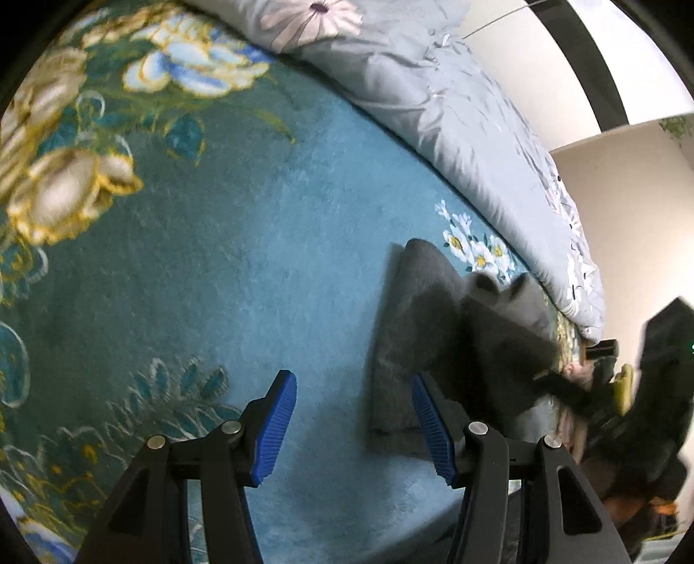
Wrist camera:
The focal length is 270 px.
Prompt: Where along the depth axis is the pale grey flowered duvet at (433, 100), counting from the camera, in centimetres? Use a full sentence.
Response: The pale grey flowered duvet at (433, 100) sits 26.6 cm from the camera.

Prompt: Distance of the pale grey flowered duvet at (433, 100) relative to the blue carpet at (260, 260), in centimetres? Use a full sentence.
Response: The Euclidean distance from the blue carpet at (260, 260) to the pale grey flowered duvet at (433, 100) measures 31.0 cm.

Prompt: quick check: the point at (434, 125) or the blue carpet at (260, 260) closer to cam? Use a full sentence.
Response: When the point at (434, 125) and the blue carpet at (260, 260) are compared by distance to the camera, the closer is the blue carpet at (260, 260).

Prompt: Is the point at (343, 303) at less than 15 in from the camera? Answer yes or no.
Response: Yes.

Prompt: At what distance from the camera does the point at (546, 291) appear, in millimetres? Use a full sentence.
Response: The z-distance from the camera to the point at (546, 291) is 556 mm.

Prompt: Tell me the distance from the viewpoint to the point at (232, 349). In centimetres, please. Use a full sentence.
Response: The depth of the point at (232, 349) is 15.5 cm.

